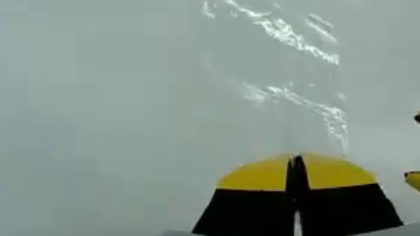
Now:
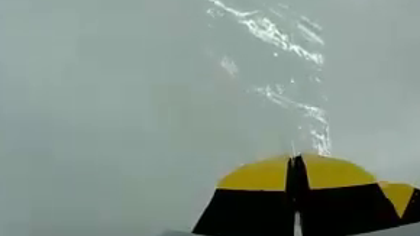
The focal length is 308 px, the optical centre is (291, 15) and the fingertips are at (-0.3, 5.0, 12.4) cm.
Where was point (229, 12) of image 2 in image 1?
[243, 12]
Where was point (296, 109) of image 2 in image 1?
[313, 108]
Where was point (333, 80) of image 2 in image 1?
[346, 76]
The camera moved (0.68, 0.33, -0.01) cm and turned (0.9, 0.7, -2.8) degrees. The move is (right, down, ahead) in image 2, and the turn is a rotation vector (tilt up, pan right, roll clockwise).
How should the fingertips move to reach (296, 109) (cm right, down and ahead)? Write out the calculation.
Match in image 1: (313, 108)
Lens distortion: small
With the camera's turn undone = (313, 108) rotated by (-0.9, -0.7, 2.8) degrees = (305, 114)
Disparity in x = 305 - 296 = 9 px, too small to triangulate
Depth by eye ≈ 27.1 cm
Right of the camera ≈ 0.5 cm
Down from the camera ≈ 8.5 cm
From the fingertips = (right, down, depth) - fingertips = (0.5, 8.5, 27.1) - (-0.3, 5.0, 12.4) = (0.8, 3.5, 14.7) cm
If I closed now, would that point be between the fingertips? no
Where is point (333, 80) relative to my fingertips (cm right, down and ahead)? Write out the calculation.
Match in image 1: (346, 76)
Lens distortion: small
With the camera's turn undone = (346, 76) rotated by (-0.9, -0.7, 2.8) degrees = (339, 83)
Disparity in x = 339 - 333 = 6 px, too small to triangulate
Depth by eye ≈ 33.9 cm
Right of the camera ≈ 4.8 cm
Down from the camera ≈ 7.3 cm
From the fingertips = (right, down, depth) - fingertips = (4.8, 7.3, 33.9) - (-0.3, 5.0, 12.4) = (5.1, 2.3, 21.5) cm
If I closed now, would that point be between the fingertips? no
